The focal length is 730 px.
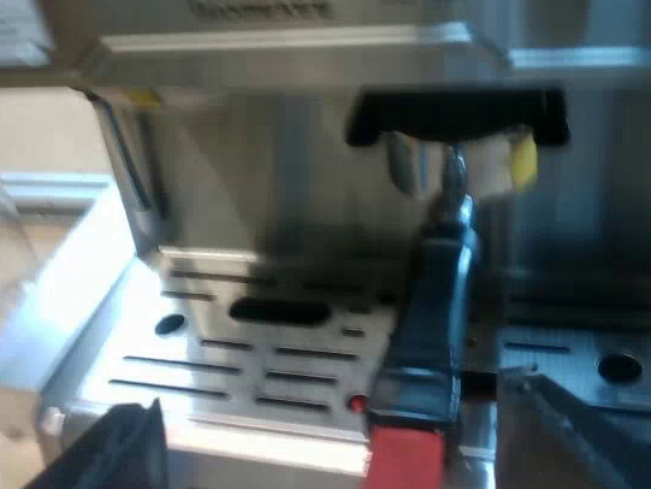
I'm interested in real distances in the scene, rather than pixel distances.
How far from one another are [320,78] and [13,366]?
26.6 cm

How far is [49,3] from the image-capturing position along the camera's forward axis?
0.213 metres

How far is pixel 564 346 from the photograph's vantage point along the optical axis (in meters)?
0.338

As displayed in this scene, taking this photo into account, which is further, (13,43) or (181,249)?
(181,249)

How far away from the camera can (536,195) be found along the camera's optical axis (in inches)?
13.74

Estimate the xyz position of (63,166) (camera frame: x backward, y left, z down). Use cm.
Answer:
(-64.3, 22.8, -6.7)

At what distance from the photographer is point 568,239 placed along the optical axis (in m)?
0.360

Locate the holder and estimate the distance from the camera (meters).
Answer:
(430, 320), 0.224 meters

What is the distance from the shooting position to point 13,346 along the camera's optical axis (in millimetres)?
399

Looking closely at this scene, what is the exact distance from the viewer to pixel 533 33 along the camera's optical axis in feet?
0.613

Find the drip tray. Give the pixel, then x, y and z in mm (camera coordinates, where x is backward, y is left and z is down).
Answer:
(220,373), at (-355, 51, 63)

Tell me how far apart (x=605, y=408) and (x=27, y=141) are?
0.571m

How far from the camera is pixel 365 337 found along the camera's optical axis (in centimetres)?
36.1

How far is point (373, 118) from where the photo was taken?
26.9cm

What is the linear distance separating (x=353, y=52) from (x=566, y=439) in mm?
137

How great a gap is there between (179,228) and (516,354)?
200mm

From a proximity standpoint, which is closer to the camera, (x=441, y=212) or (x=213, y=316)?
(x=441, y=212)

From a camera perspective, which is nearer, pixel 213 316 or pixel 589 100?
pixel 589 100

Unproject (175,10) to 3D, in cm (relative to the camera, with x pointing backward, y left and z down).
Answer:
(-20.6, 4.2, -6.5)
